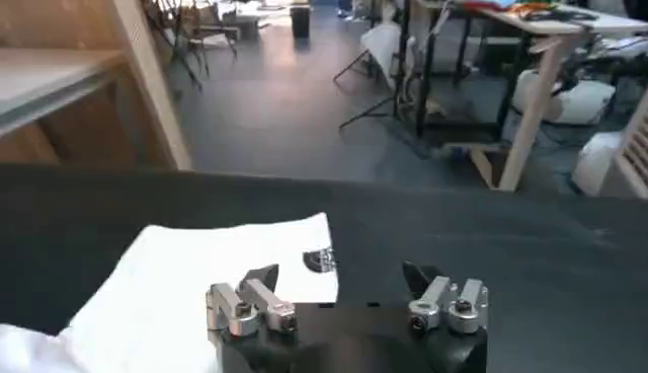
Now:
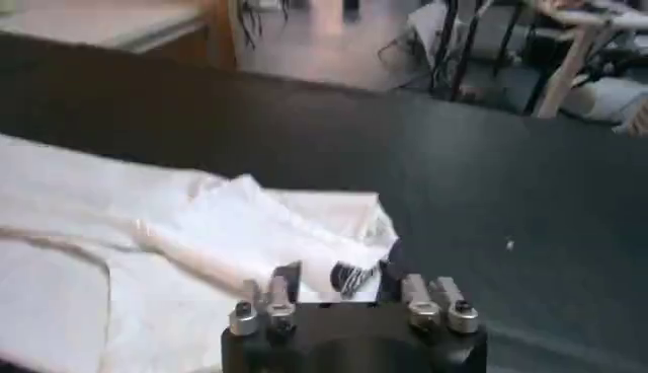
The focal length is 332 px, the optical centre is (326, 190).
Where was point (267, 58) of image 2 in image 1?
[217, 98]
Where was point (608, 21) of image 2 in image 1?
[587, 29]
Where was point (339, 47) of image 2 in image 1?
[293, 77]
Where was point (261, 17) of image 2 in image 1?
[207, 55]
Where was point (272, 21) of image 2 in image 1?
[220, 58]
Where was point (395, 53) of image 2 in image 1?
[352, 78]
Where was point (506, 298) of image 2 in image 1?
out of view
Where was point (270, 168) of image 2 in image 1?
out of view
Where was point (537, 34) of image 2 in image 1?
[489, 43]
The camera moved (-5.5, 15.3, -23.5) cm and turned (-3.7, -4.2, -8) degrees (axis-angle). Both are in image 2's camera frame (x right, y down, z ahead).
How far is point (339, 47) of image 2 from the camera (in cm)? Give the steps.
Same point in image 1: (293, 77)
Lens distortion: small
With the camera's turn undone = (293, 77) rotated by (3.7, 4.2, 8) degrees = (335, 51)
Shift in x = 335 − 339 = -4 px, too small to triangulate
Depth ≈ 349.2 cm
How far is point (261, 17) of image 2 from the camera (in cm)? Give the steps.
Same point in image 1: (207, 55)
Lens distortion: small
With the camera's turn undone = (207, 55) rotated by (3.7, 4.2, 8) degrees = (252, 19)
Shift in x = 252 − 261 = -9 px, too small to triangulate
Depth ≈ 426.0 cm
